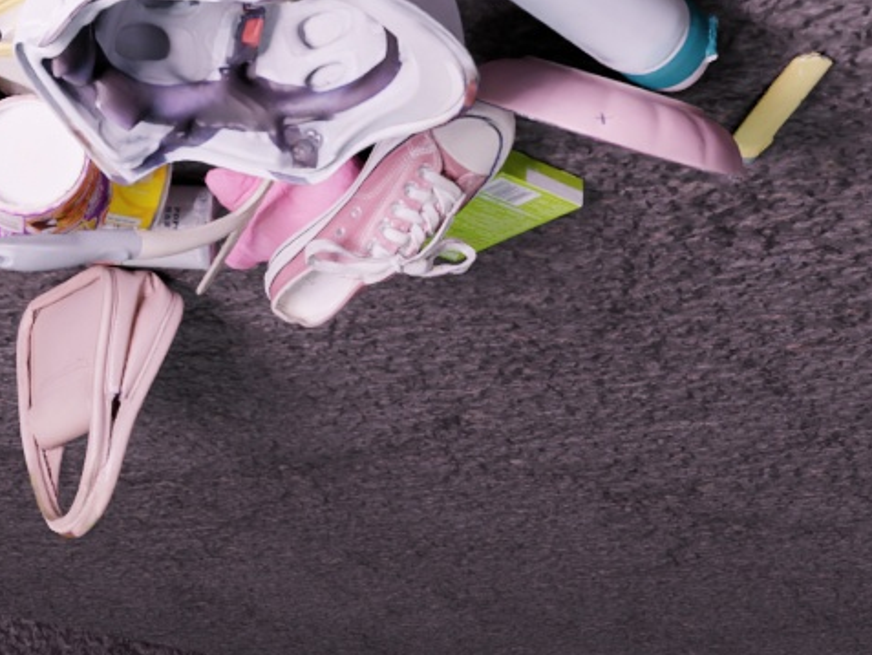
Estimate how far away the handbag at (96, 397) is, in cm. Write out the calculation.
Endpoints: (149, 271), (48, 527)
Real size ≈ 25.0 cm
Size in pixels = √((149 - 48)² + (527 - 271)²) = 275 px
Focal length ≈ 1680 px
Depth = focal length × real size / size in pixels = 1680 × 25.0 / 275 = 152.7 cm
